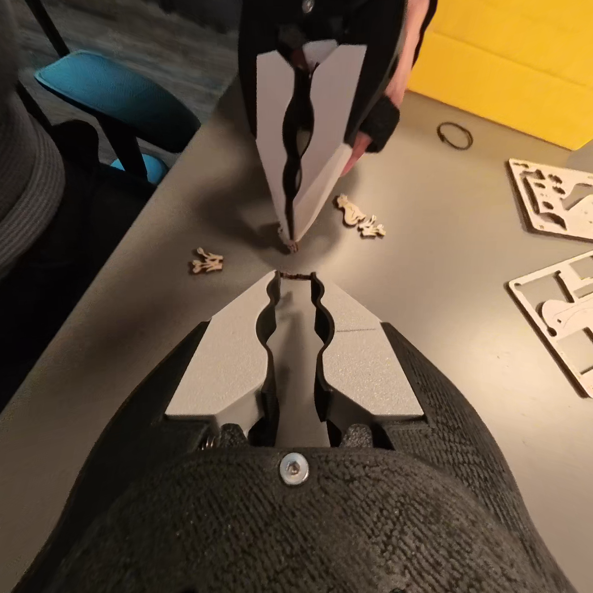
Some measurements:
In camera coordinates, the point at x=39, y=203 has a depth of 8.7 inches.
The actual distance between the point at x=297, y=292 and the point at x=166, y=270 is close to 3.6 inches.
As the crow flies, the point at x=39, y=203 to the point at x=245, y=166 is 7.4 inches.
